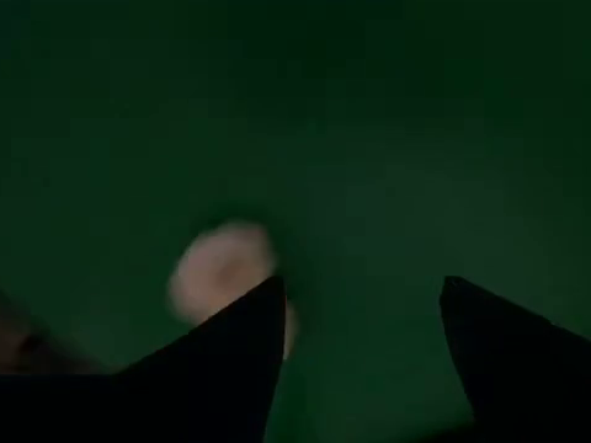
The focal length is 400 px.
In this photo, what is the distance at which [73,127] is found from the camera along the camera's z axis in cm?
15.1

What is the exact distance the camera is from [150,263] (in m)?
0.183

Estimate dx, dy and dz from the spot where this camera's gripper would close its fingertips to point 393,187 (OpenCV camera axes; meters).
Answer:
(0.016, -0.032, 0.038)

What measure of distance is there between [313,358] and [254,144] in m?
0.117

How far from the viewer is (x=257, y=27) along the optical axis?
0.124m

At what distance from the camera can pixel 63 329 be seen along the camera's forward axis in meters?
0.215

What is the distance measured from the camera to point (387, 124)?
0.438 ft

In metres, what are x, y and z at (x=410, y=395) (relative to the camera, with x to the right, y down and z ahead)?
(0.063, 0.095, 0.212)

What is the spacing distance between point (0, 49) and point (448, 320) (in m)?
0.162

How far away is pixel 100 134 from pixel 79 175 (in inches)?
0.85

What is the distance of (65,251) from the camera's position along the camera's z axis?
18.4 centimetres

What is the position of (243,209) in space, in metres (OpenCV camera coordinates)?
(-0.020, -0.005, 0.160)

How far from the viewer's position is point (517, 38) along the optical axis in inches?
4.48

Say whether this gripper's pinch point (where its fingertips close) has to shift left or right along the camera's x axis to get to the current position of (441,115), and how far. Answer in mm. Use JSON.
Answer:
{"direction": "right", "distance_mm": 28}

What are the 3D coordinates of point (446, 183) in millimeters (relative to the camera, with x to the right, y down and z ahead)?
(55, -14, 142)

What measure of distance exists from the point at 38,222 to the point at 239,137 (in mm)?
98

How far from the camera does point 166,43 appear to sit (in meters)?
0.130

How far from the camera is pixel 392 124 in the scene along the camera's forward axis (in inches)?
5.25

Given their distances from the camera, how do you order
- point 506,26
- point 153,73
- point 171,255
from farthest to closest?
point 171,255 > point 153,73 > point 506,26

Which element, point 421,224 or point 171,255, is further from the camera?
point 171,255

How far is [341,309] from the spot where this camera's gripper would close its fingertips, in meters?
0.078

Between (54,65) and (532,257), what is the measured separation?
7.39 inches

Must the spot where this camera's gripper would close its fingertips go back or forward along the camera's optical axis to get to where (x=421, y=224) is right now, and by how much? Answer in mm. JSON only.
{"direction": "forward", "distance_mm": 45}

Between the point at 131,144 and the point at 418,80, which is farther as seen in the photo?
the point at 131,144

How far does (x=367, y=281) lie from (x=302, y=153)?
0.064 m

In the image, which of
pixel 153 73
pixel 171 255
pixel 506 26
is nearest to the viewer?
pixel 506 26

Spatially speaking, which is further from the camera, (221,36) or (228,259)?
(228,259)
